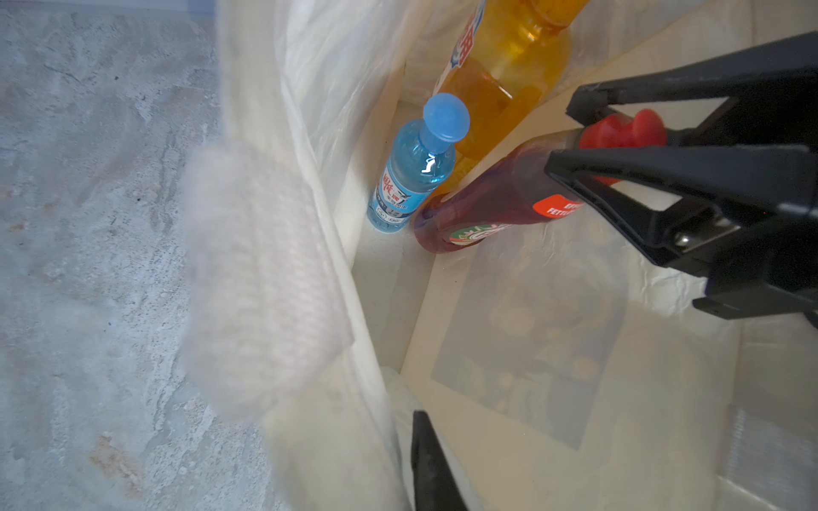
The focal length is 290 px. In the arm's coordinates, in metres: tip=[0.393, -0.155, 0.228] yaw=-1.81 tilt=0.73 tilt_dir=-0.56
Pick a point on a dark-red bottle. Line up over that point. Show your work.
Dark-red bottle: pixel (512, 196)
Spot straight below the gripper: (346, 358)
Offset right in the picture ≈ 0.084 m
Offset up in the picture ≈ 0.104 m
Picture right, in the arm's axes = (cos(yaw), sin(yaw)) = (cos(-1.81), sin(-1.81)) = (-0.237, -0.972)
Picture up, in the arm's axes = (-sin(yaw), cos(yaw)) = (0.972, -0.237)
Move = offset right · picture right + offset up · picture up = 0.084 · (-0.237, -0.972) + 0.104 · (0.972, -0.237) = (0.081, -0.106) m
Target = tip + move = (0.393, -0.155) + (0.081, -0.106) = (0.474, -0.261) m
Distance to move = √(0.081² + (-0.106)²) = 0.133 m
Lined up to begin with (within 0.02 m)? 0.133 ≥ 0.02, so no
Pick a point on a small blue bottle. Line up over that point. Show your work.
Small blue bottle: pixel (419, 169)
Spot straight below the gripper: (346, 358)
Offset right in the picture ≈ 0.035 m
Offset up in the picture ≈ 0.134 m
Picture right, in the arm's axes = (cos(yaw), sin(yaw)) = (cos(-1.81), sin(-1.81)) = (-0.237, -0.972)
Picture up, in the arm's axes = (-sin(yaw), cos(yaw)) = (0.972, -0.237)
Move = offset right · picture right + offset up · picture up = 0.035 · (-0.237, -0.972) + 0.134 · (0.972, -0.237) = (0.122, -0.066) m
Target = tip + move = (0.393, -0.155) + (0.122, -0.066) = (0.515, -0.221) m
Distance to move = √(0.122² + (-0.066)²) = 0.139 m
Lined up to begin with (within 0.02 m)? 0.139 ≥ 0.02, so no
